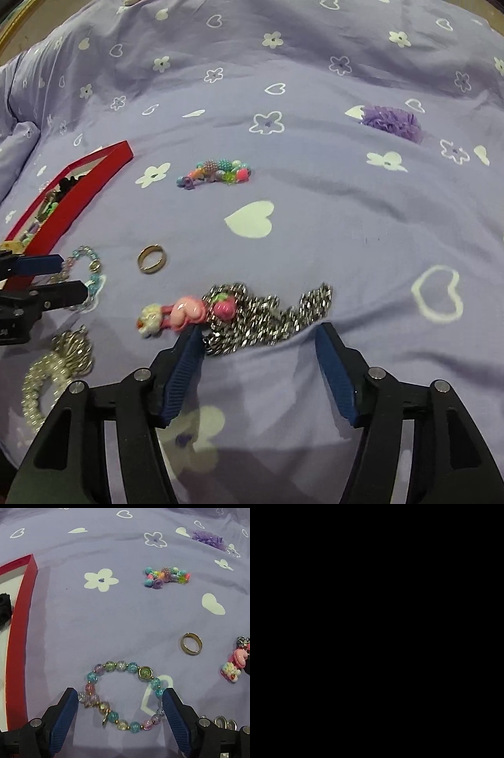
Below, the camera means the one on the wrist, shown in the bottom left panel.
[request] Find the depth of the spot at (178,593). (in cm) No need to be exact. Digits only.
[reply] 19
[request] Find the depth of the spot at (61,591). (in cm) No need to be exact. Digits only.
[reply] 18
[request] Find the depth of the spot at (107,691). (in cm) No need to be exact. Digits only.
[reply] 12
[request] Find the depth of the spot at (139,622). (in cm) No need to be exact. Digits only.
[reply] 16
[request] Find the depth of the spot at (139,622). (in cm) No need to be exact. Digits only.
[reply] 16
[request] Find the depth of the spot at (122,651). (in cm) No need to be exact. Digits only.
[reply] 14
